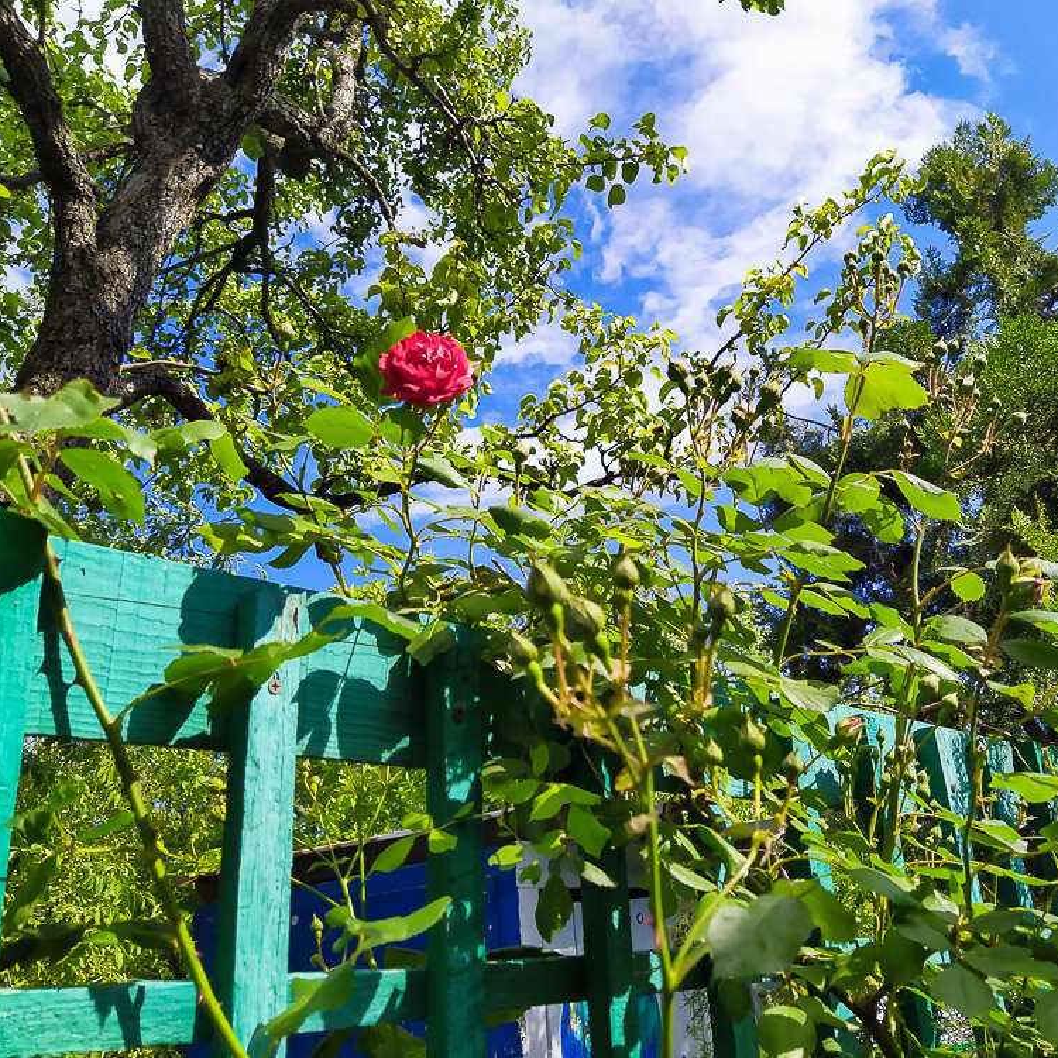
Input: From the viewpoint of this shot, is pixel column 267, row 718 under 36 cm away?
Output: No.
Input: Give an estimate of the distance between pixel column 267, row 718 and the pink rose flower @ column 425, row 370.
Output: ~26.7 cm.
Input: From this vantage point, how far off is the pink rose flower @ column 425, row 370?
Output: ~87.1 cm.
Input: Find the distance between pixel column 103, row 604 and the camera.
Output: ~77.3 cm.
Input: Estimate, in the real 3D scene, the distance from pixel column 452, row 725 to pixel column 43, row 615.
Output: ~30.2 cm.
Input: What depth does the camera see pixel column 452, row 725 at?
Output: ~92.1 cm.
